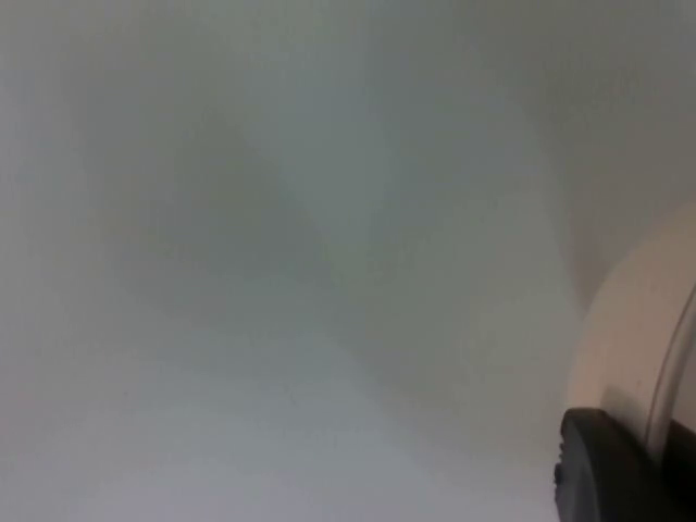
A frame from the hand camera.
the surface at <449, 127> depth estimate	21.0 cm
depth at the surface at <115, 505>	22.6 cm
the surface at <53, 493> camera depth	22.5 cm
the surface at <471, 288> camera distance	21.9 cm
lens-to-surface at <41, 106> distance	21.1 cm
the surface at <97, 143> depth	21.3 cm
